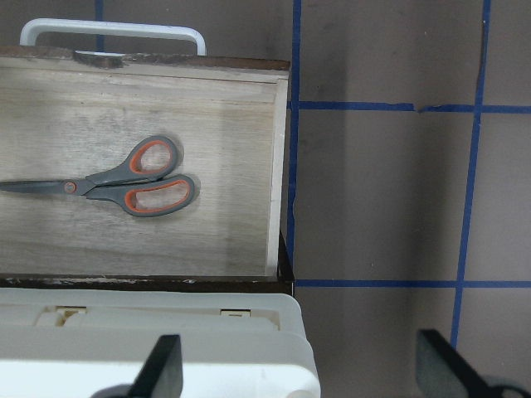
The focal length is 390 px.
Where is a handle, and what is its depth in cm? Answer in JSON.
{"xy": [129, 172], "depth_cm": 37.6}
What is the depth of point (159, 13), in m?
0.474
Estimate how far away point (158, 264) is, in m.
0.392
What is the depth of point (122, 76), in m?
0.343
